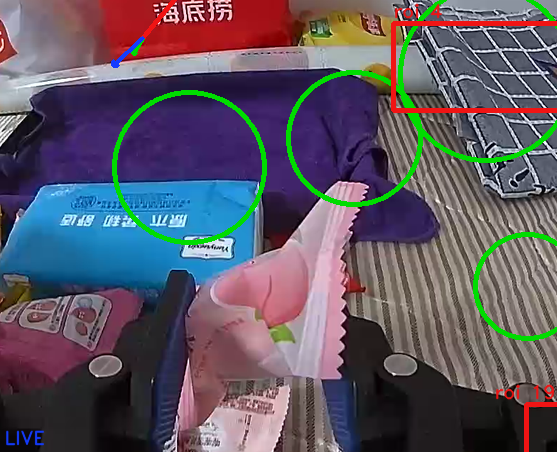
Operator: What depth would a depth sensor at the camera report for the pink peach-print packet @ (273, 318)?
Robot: 4 in
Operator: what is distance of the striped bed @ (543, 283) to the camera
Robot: 10 in
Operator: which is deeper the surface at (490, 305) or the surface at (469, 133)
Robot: the surface at (469, 133)
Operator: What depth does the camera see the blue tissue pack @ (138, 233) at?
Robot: 9 in
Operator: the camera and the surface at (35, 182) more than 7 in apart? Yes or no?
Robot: yes
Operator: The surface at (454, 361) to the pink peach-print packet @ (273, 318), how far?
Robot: 7 in
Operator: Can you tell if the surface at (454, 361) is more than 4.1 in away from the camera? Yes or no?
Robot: yes
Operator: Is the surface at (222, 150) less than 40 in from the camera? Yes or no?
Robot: yes
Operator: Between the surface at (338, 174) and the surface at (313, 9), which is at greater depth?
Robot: the surface at (313, 9)
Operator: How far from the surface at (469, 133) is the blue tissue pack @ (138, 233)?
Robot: 12 in
